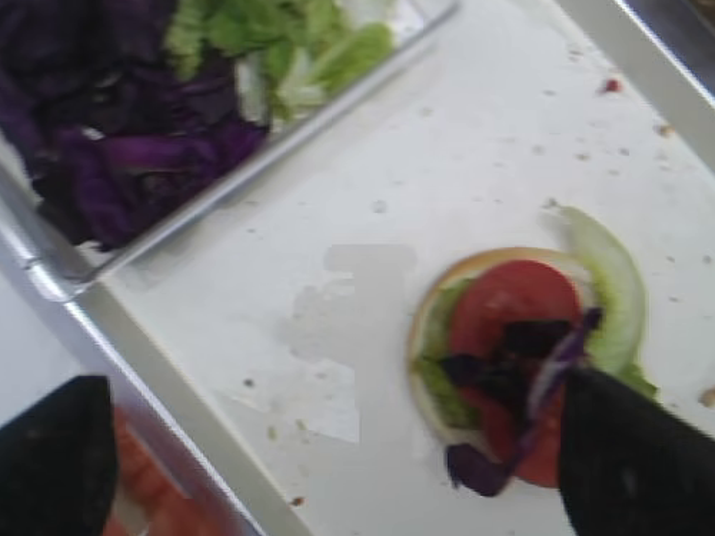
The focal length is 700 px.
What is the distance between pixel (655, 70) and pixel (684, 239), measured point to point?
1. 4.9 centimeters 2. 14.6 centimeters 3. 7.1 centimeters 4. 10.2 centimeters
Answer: 3
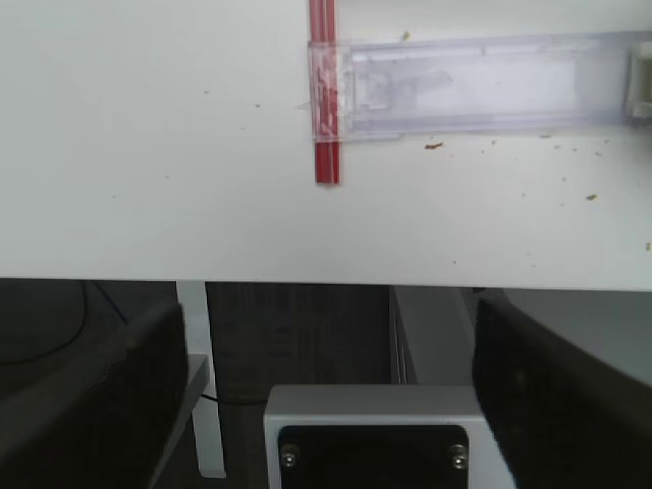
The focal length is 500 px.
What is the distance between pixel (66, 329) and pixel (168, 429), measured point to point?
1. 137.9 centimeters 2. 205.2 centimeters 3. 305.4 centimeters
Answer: 1
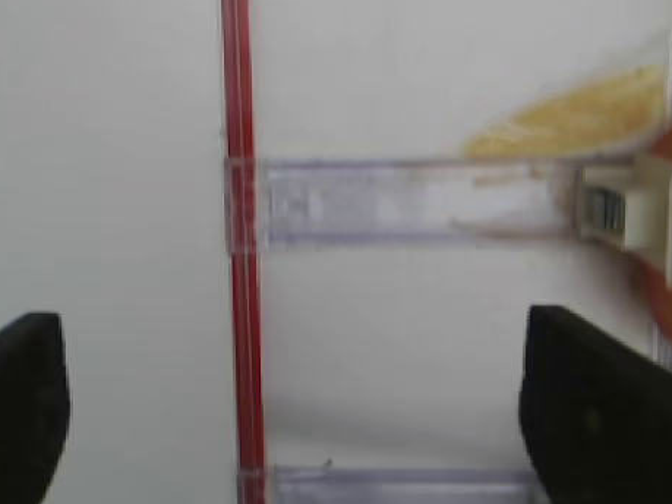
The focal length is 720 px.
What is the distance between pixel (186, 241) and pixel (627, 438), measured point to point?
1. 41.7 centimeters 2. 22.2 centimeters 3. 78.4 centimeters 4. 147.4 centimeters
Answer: 2
